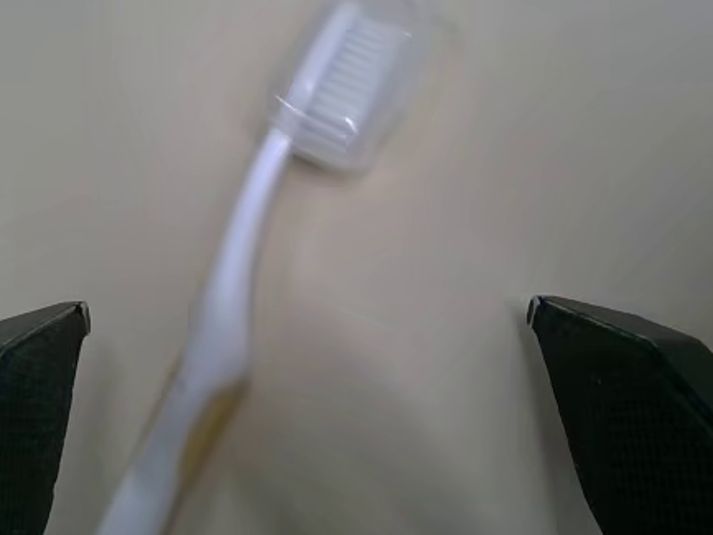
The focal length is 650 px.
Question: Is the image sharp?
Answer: No, it's somewhat blurry.

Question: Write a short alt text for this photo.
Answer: A white toothbrush with a covered head lies on a pale surface between two dark gripper fingers.

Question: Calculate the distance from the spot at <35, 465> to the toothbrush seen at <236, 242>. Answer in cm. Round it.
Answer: Approximately 5 cm.

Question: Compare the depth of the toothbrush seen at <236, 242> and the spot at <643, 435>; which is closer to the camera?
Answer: The spot at <643, 435>, it seems.

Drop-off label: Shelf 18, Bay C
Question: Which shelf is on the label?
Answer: Shelf 18

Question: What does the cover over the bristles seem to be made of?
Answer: It seems to be made of clear plastic.

